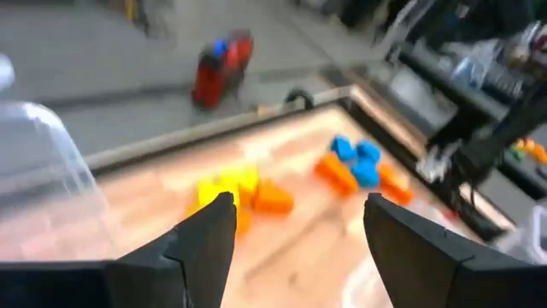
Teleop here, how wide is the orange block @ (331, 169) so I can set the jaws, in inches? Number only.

2.1

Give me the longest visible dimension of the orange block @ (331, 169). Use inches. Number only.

3.8

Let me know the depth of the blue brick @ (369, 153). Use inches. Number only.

26.0

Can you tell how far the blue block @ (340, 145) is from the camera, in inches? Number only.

25.0

